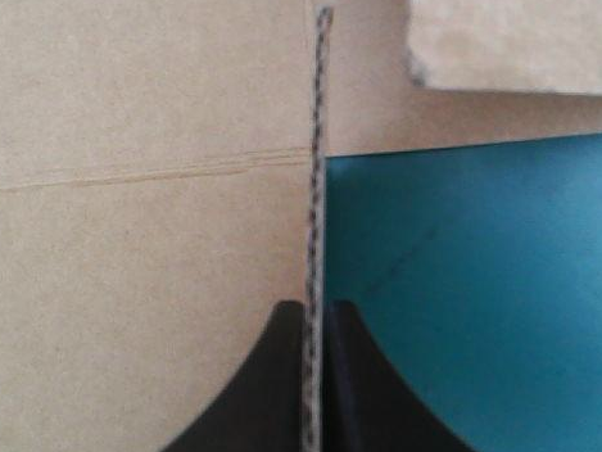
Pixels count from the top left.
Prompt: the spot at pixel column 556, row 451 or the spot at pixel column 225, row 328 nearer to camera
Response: Going with the spot at pixel column 556, row 451.

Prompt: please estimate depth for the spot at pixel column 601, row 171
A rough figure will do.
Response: The camera is 149 millimetres from the spot at pixel column 601, row 171.

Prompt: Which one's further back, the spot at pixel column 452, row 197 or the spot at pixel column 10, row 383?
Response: The spot at pixel column 10, row 383, by depth.

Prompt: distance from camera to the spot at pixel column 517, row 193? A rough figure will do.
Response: 155 millimetres, roughly.

